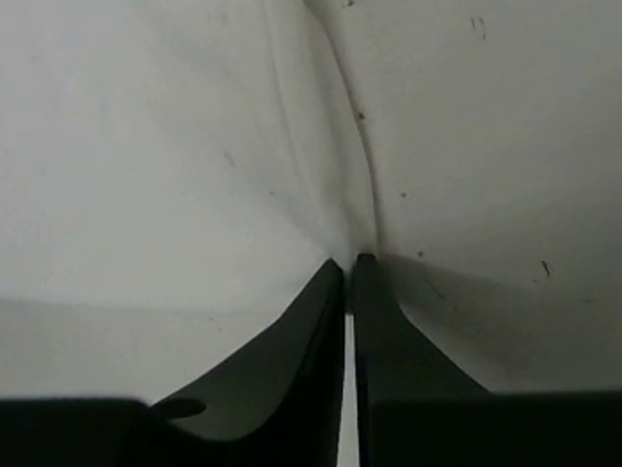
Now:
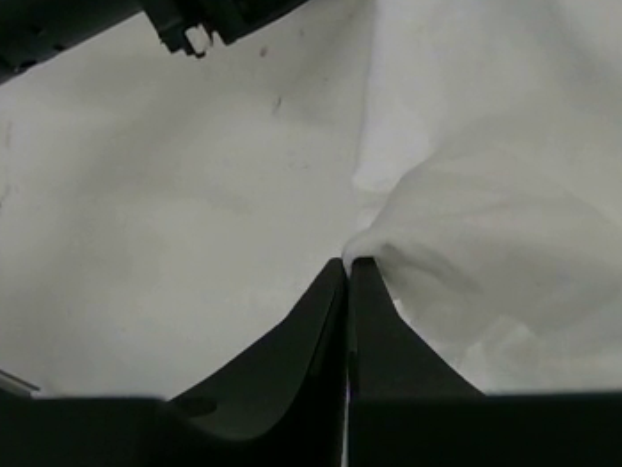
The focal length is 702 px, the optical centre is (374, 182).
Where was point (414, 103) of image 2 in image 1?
out of view
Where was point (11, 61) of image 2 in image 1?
moved
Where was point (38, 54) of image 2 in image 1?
moved
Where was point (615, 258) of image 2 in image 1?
out of view
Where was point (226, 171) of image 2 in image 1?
out of view
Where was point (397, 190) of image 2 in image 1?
out of view
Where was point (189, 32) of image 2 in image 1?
moved
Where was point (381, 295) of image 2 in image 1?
on the gripper
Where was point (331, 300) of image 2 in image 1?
on the gripper
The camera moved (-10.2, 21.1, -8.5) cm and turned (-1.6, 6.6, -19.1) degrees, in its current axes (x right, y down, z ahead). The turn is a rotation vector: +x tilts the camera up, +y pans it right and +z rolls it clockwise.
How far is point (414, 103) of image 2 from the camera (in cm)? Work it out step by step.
Match in image 1: out of view, so can't triangulate
Depth ≈ 28.0 cm
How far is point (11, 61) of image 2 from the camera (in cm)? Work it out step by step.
Match in image 1: it moved, so can't triangulate
Depth ≈ 24.9 cm
